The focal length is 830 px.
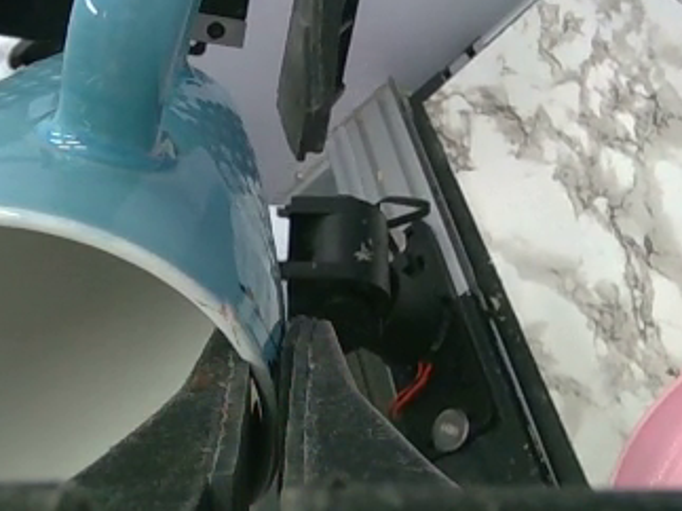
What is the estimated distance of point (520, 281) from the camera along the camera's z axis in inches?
23.29

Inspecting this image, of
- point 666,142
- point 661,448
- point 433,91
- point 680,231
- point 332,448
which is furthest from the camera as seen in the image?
point 433,91

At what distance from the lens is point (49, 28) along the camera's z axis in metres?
0.254

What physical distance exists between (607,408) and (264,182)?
1.576 feet

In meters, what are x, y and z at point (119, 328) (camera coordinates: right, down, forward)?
(-0.046, 0.015, 0.171)

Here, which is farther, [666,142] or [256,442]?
[666,142]

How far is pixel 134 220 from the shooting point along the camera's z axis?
4.46 inches

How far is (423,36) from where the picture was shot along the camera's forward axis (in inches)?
30.92

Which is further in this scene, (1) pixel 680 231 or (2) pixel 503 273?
(2) pixel 503 273

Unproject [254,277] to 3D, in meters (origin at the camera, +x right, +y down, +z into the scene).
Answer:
(-0.014, 0.003, 0.130)

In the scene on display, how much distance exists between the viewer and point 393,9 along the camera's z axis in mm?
761

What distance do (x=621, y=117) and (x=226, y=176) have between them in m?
0.502

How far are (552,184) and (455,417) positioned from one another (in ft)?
0.599

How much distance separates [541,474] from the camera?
51.6 centimetres

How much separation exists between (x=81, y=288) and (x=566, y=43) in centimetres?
57.4

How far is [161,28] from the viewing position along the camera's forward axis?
0.110 metres

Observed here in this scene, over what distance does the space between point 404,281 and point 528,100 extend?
0.186 m

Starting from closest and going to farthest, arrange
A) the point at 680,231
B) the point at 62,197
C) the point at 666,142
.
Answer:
the point at 62,197, the point at 680,231, the point at 666,142

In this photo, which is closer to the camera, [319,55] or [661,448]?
[319,55]

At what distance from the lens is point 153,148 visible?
0.124 meters

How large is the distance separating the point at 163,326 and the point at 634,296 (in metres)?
0.413

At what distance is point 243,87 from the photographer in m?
0.797

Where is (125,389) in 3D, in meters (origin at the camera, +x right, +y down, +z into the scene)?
(-0.045, 0.028, 0.172)
